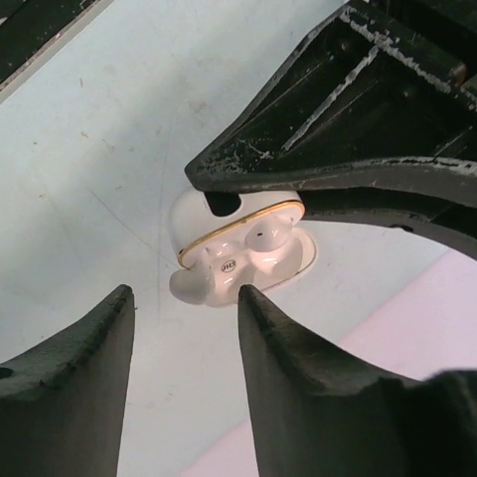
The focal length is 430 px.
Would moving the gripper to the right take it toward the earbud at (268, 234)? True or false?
True.
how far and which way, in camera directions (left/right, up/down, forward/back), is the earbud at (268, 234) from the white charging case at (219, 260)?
0.018 m right, 0.010 m up, 0.008 m back.
